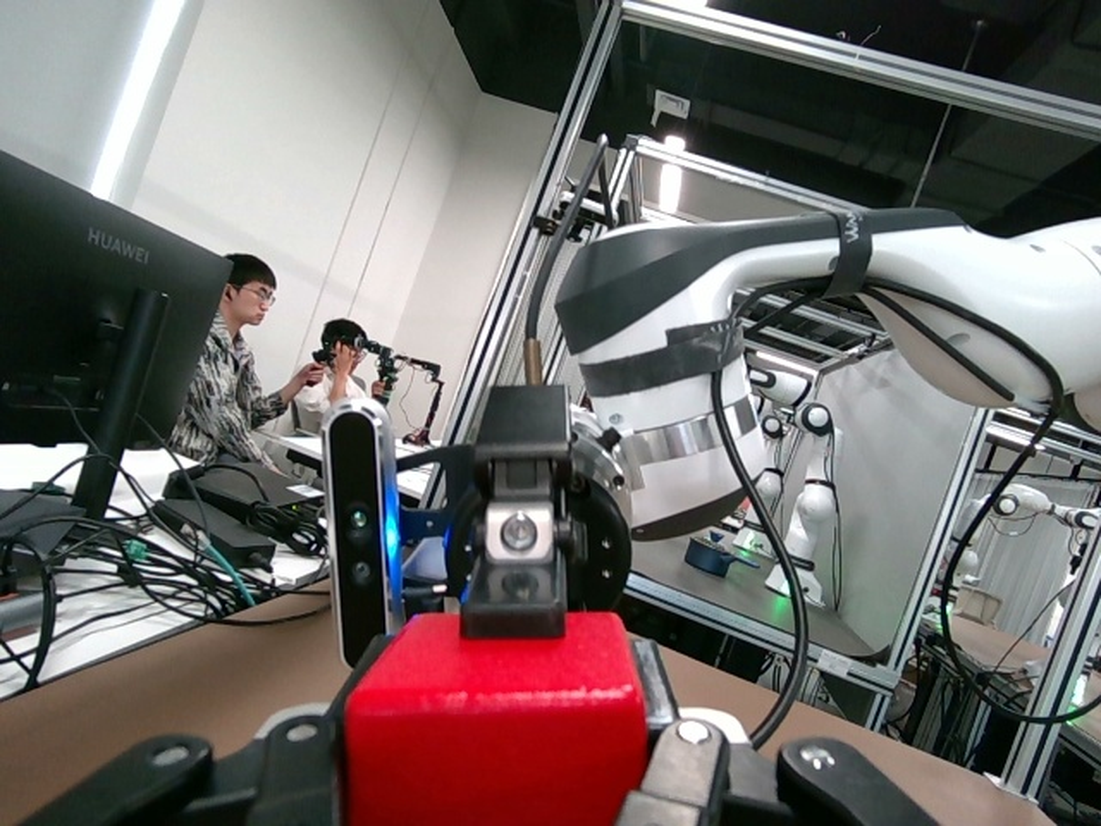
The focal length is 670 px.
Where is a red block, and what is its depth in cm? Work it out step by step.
Position in the image: (487, 732)
Edge pixels: (346, 719), (644, 719)
Span in pixels = 644 - 346 = 298 px
Physical span ≈ 4.7 cm
Distance from the camera = focal length × physical span / span in pixels = 670 × 4.7 / 298 = 10.6 cm
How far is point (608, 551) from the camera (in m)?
0.229
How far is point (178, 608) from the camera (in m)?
0.768
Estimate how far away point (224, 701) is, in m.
0.626
